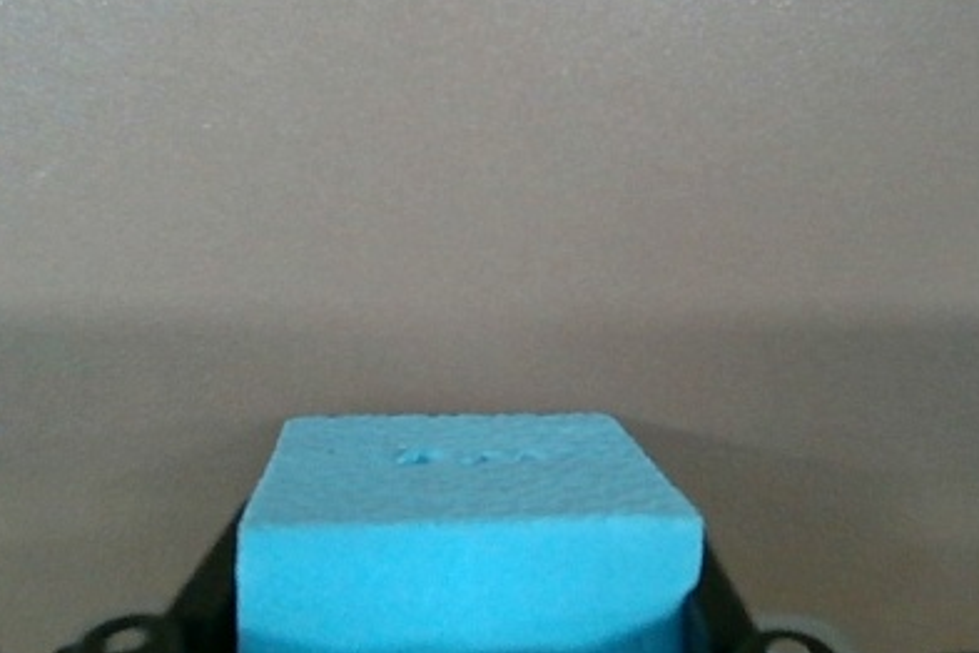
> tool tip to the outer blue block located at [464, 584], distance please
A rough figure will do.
Roughly 5 cm.
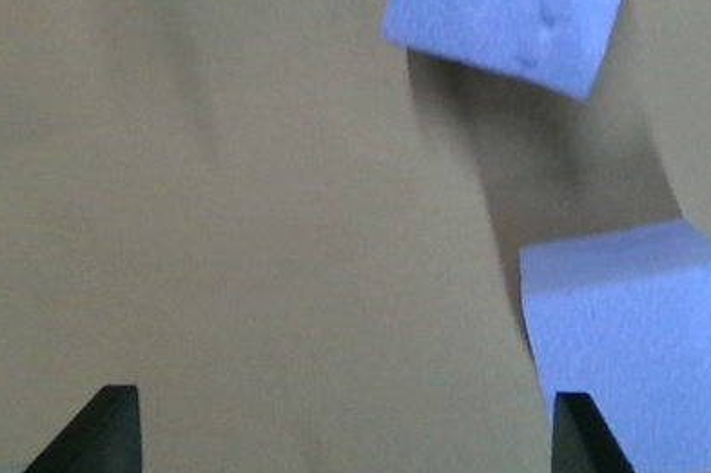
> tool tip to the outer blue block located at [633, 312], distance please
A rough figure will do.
Roughly 8 cm.
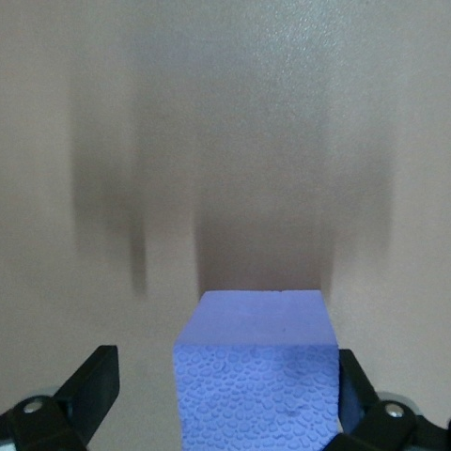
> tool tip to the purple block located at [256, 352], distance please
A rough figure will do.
Roughly 5 cm.
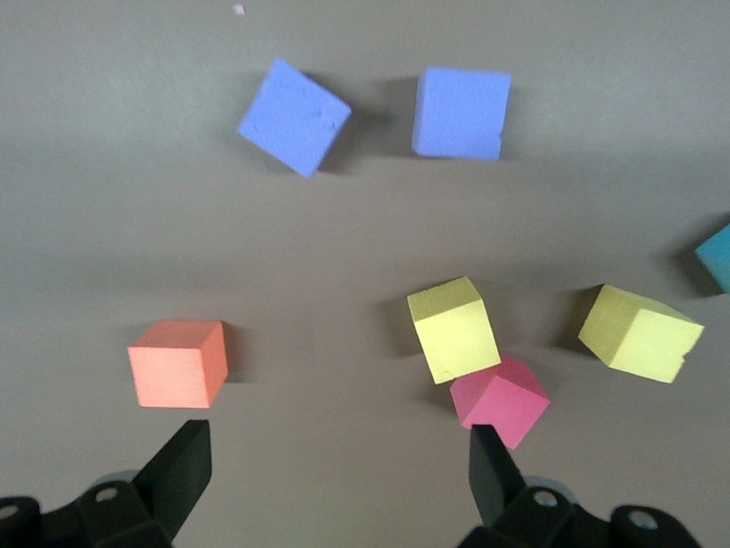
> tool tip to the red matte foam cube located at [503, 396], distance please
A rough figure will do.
Roughly 26 cm.
